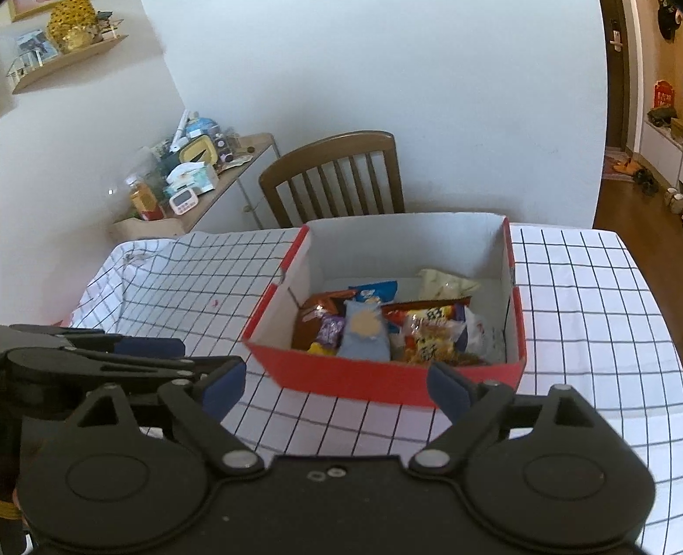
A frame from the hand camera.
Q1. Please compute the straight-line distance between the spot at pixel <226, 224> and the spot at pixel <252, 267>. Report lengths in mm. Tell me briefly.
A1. Close to 406mm.

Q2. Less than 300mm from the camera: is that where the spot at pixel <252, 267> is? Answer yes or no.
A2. No.

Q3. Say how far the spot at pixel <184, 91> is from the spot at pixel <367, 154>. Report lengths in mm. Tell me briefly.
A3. Looks like 839mm.

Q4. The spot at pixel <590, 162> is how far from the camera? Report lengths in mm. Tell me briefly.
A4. That's 901mm.

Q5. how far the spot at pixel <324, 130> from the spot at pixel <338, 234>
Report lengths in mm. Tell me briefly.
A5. Around 835mm, point to point.

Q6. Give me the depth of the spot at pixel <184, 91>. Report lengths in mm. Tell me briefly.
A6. The depth is 1093mm.

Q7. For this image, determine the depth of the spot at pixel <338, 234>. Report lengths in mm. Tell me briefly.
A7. That's 463mm.

